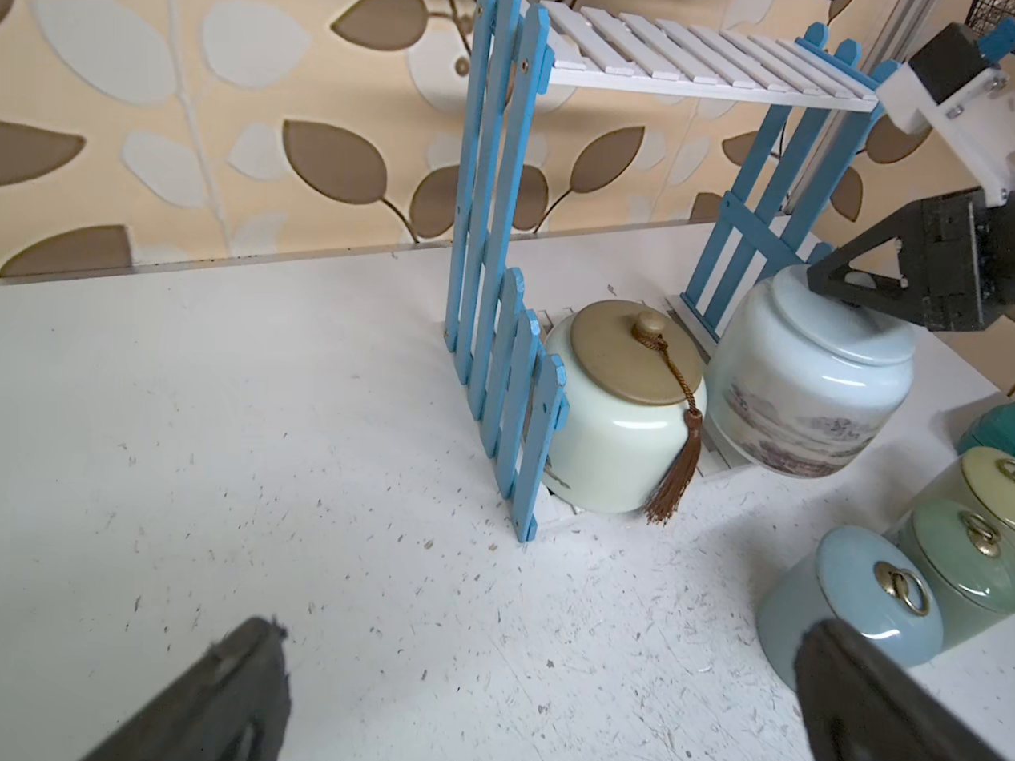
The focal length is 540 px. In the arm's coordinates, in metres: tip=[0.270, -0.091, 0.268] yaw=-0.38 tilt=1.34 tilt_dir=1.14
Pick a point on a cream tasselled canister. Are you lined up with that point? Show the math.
Cream tasselled canister: at (619, 428)
Going straight down, the gripper lands: below the picture
Offset right in the picture ≈ 0.081 m
Offset up in the picture ≈ 0.193 m
Picture right, in the arm's axes = (cos(yaw), sin(yaw)) = (cos(-0.38), sin(-0.38)) = (0.929, -0.371)
Picture up, in the arm's axes = (-sin(yaw), cos(yaw)) = (0.371, 0.929)
Move = offset right · picture right + offset up · picture up = 0.081 · (0.929, -0.371) + 0.193 · (0.371, 0.929) = (0.147, 0.149) m
New position = tip + move = (0.270, -0.091) + (0.147, 0.149) = (0.417, 0.058) m
Distance to move = √(0.147² + 0.149²) = 0.209 m
Lined up (within 0.02 m)? 0.209 ≥ 0.02, so no
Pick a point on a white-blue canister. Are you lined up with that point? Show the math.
White-blue canister: at (807, 378)
Going straight down, the gripper lands: below the picture
Offset right in the picture ≈ 0.194 m
Offset up in the picture ≈ 0.210 m
Picture right, in the arm's axes = (cos(yaw), sin(yaw)) = (cos(-0.38), sin(-0.38)) = (0.929, -0.371)
Picture up, in the arm's axes = (-sin(yaw), cos(yaw)) = (0.371, 0.929)
Move = offset right · picture right + offset up · picture up = 0.194 · (0.929, -0.371) + 0.210 · (0.371, 0.929) = (0.258, 0.123) m
New position = tip + move = (0.270, -0.091) + (0.258, 0.123) = (0.528, 0.032) m
Distance to move = √(0.258² + 0.123²) = 0.286 m
Lined up (within 0.02 m)? 0.286 ≥ 0.02, so no
